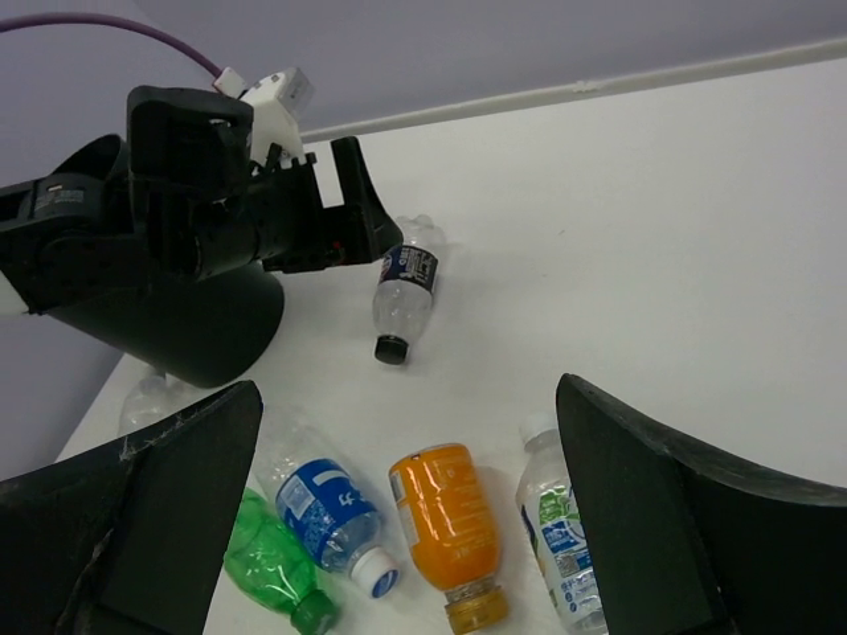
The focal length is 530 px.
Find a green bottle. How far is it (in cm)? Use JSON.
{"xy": [266, 561], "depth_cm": 42.1}
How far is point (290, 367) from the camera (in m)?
0.592
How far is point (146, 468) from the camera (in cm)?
8.9
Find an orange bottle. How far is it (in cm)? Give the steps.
Pixel: (445, 512)
Edges: (412, 552), (494, 525)
Size in the image = sqrt((494 - 412)**2 + (552 - 525)**2) = 86 px
True size ~ 5.7 cm
Depth = focal length * true size / size in the image = 530 * 5.7 / 86 = 35.1 cm
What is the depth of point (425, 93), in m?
0.747
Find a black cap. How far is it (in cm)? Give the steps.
Pixel: (392, 349)
Edges: (376, 346), (406, 354)
Size in the image = sqrt((406 - 376)**2 + (354 - 346)**2) = 31 px
True size ~ 3.0 cm
Depth = focal length * true size / size in the image = 530 * 3.0 / 31 = 51.3 cm
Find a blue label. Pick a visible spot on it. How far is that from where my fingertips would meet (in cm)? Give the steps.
Where the fingertips would meet: at (407, 389), depth ~ 14.9 cm
Blue label: at (319, 499), depth ~ 40.3 cm
Ahead = object depth - fingertip depth = 40.3 - 14.9 = 25.4 cm
Right of the fingertips ~ -7.7 cm
Down from the fingertips ~ 11.8 cm
Total distance = sqrt(ahead**2 + right**2 + down**2) = sqrt(25.4**2 + (-7.7)**2 + 11.8**2) = 29.0 cm
